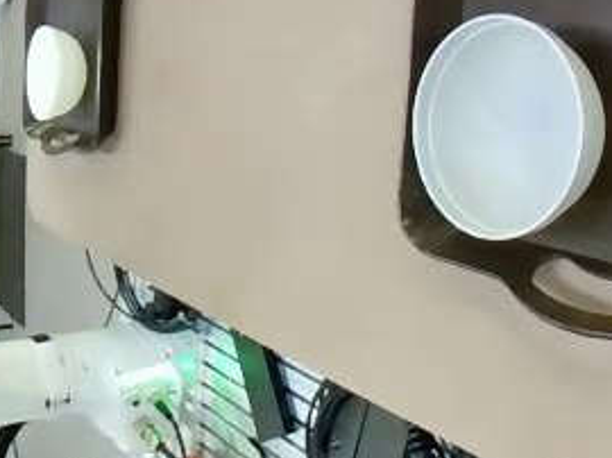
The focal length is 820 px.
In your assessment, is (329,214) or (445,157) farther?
(329,214)

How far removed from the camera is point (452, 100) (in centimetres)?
45.2

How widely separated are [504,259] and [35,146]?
0.86 metres

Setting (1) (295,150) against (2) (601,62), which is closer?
(2) (601,62)

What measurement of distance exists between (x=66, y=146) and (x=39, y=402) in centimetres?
32.3

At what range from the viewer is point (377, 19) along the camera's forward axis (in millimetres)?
553

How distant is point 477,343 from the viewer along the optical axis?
497 mm

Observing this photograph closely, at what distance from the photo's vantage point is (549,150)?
0.44m

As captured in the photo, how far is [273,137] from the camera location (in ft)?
2.16

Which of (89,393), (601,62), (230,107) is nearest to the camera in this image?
(601,62)

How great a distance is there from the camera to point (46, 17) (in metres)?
1.04

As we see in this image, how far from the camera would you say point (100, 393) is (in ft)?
3.42

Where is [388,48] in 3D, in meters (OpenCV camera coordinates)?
(0.056, -0.122, 0.546)

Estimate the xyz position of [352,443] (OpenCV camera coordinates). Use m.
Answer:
(0.047, 0.216, 0.813)

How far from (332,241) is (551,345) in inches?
8.08

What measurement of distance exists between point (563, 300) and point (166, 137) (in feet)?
1.60

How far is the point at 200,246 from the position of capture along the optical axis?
766mm

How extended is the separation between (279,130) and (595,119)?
0.31 metres

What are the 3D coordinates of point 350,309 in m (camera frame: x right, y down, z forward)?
(0.032, 0.058, 0.594)

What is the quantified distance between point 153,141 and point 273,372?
0.30 metres

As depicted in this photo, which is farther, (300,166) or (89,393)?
(89,393)

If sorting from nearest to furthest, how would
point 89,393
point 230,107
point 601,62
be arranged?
point 601,62 → point 230,107 → point 89,393

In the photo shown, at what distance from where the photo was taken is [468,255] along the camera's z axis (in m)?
0.47
